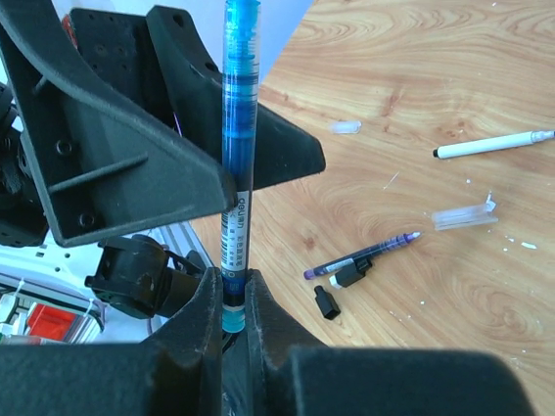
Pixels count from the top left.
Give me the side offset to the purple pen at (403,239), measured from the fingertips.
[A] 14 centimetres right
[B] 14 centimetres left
A
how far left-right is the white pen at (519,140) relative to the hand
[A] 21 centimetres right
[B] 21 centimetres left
A
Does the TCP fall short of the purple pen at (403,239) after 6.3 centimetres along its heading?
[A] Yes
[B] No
A
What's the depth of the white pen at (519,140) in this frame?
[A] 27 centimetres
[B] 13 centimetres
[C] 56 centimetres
A
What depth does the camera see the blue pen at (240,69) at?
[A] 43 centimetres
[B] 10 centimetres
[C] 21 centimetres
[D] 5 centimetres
B
